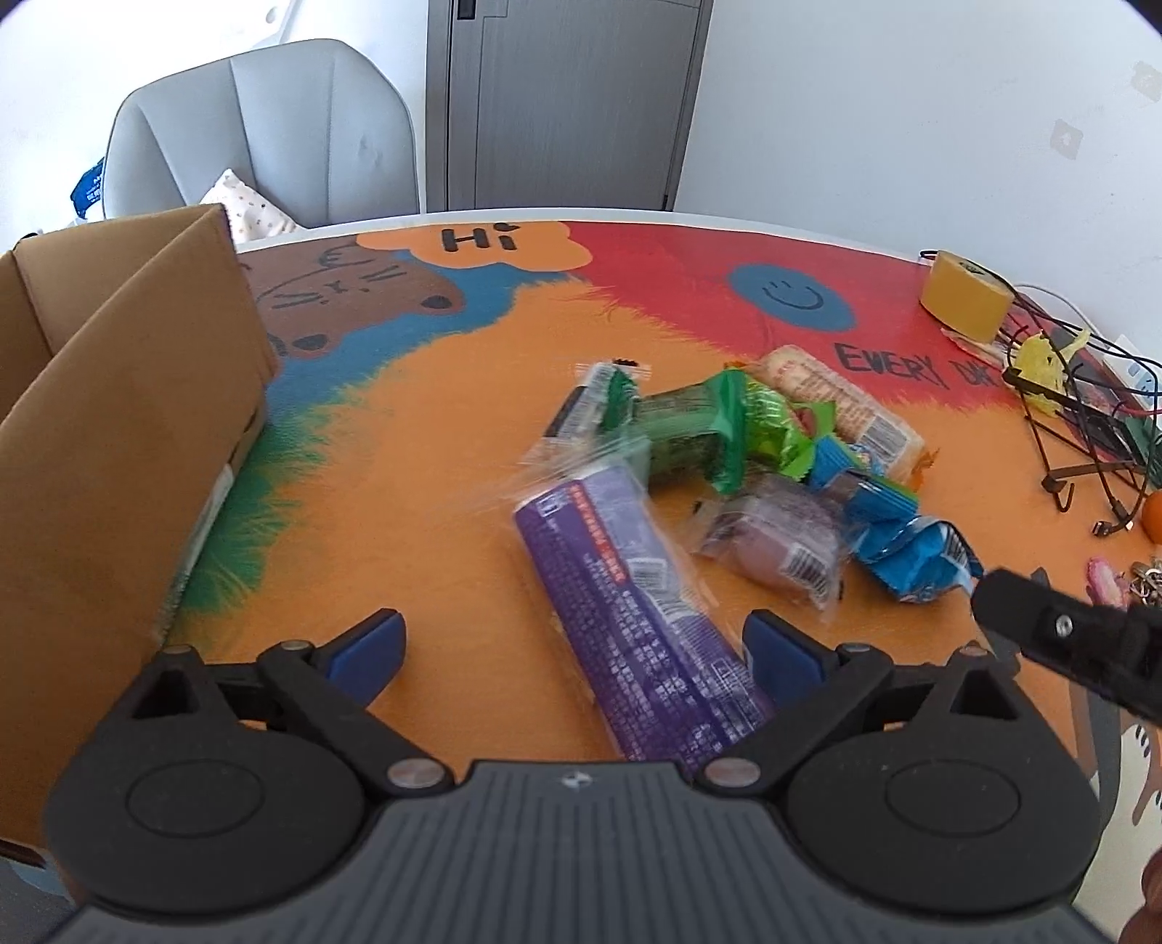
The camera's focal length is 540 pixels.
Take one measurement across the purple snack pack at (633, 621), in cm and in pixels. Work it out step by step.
True size ≈ 3.4 cm
Edges: (576, 656), (683, 592)
Size in the image = sqrt((683 - 576)^2 + (656 - 592)^2) = 125 px
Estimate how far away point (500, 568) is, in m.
0.176
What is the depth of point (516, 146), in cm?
149.8
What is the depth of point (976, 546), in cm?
20.3
